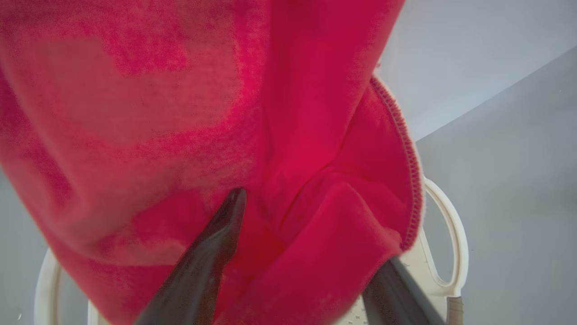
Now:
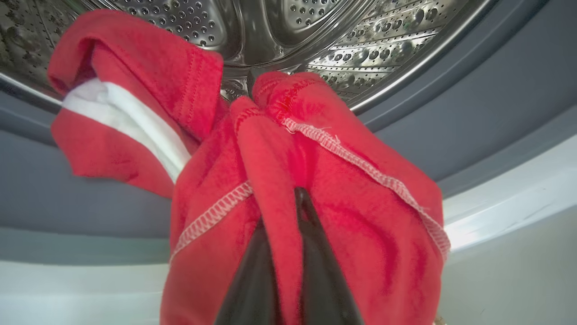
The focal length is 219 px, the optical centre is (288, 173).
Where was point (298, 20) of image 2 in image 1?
out of view
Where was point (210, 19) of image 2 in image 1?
out of view
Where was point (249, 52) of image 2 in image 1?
out of view
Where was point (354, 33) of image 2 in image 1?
out of view
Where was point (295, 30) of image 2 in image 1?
out of view
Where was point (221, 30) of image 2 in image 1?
out of view
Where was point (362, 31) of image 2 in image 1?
out of view
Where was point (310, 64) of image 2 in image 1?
out of view
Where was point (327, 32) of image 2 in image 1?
out of view
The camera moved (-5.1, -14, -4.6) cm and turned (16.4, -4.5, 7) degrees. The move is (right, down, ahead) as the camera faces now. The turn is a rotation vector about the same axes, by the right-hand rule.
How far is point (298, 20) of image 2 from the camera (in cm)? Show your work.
Match in image 1: out of view, so can't triangulate
Depth ≈ 34.3 cm
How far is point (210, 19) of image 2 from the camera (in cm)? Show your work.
Match in image 1: out of view, so can't triangulate
Depth ≈ 32.1 cm
